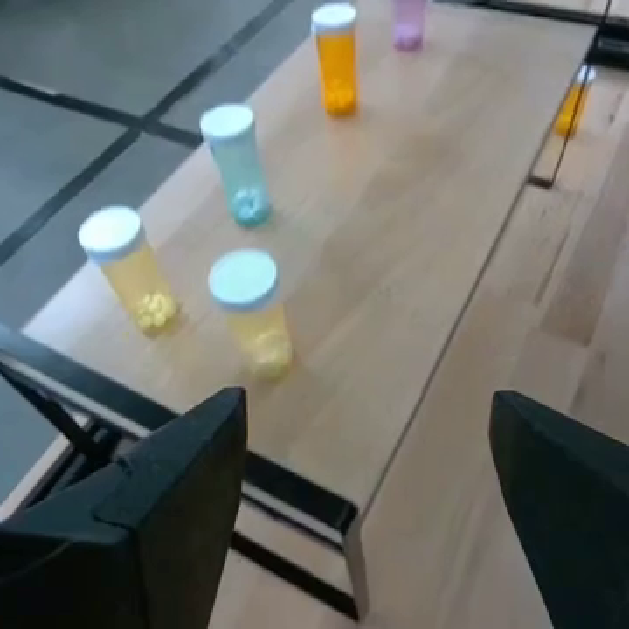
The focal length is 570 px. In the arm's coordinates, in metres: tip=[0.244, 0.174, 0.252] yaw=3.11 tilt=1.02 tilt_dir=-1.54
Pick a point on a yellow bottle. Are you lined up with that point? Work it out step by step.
Yellow bottle: pixel (112, 238)
Spot straight below the gripper: (392, 575)
Gap right in the image ~ -0.105 m
Gap up in the image ~ 0.117 m
Image right, in the arm's axes = (cos(yaw), sin(yaw)) = (cos(3.11), sin(3.11)) = (-1.000, 0.032)
Image up, in the arm's axes = (-sin(yaw), cos(yaw)) = (-0.032, -1.000)
Move = gap right * image right + gap up * image up = -0.105 * (-1.000, 0.032) + 0.117 * (-0.032, -1.000) = (0.101, -0.120) m
New position = tip + move = (0.244, 0.174) + (0.101, -0.120) = (0.345, 0.054) m
Distance to move = sqrt(0.101**2 + (-0.120)**2) = 0.157 m
Lined up (within 0.02 m)? 0.157 >= 0.02, so no
